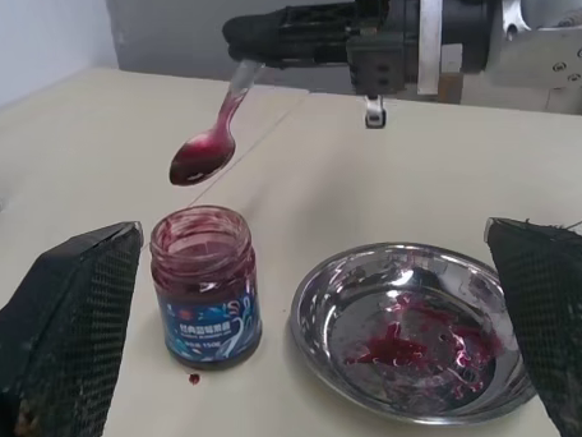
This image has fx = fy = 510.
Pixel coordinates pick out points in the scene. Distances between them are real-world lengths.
distance between the spot at 283,104 and the spot at 319,170:
19.8 centimeters
the spot at 283,104 camera distance:
66.2 centimeters
the spot at 319,170 camera distance:
49.7 centimeters
farther from lens, the spot at 356,185 or the spot at 211,211:
the spot at 356,185
depth to the spot at 476,33:
24.8 centimeters
